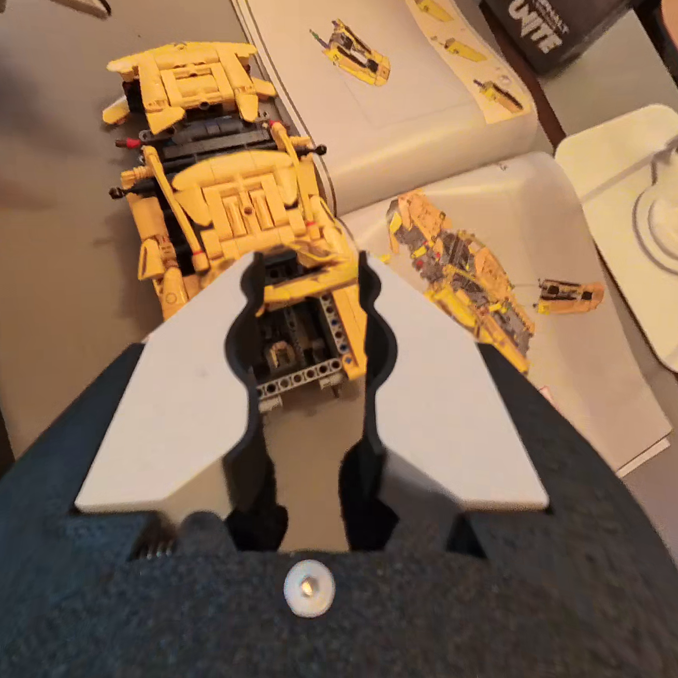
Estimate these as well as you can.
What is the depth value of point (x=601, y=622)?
The camera is 5.5cm from point (x=601, y=622).

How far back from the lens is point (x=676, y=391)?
I'd say 36.8cm.

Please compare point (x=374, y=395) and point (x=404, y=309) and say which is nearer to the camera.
Point (x=374, y=395) is nearer.

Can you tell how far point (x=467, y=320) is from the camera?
Around 31.8cm.

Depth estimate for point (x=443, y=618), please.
5.1cm, roughly.

